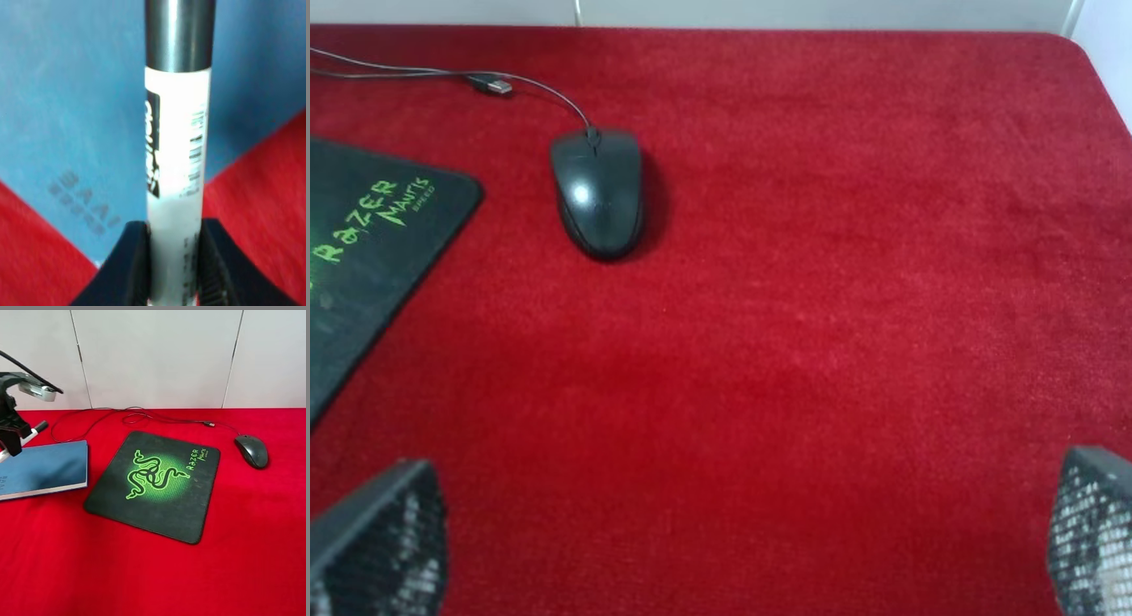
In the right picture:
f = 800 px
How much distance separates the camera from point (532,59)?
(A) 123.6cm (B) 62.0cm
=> (B) 62.0cm
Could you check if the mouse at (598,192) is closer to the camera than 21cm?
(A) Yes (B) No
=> (B) No
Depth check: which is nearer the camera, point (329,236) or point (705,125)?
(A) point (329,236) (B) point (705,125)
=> (A) point (329,236)
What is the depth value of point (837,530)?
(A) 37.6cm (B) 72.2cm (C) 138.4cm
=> (A) 37.6cm
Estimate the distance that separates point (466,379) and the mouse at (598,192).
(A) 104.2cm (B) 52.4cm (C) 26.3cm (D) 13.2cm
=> (D) 13.2cm
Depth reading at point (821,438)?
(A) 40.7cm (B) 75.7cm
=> (A) 40.7cm
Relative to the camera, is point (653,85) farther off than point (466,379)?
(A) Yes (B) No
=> (A) Yes
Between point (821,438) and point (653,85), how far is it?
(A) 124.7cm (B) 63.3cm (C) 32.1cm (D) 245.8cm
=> (C) 32.1cm
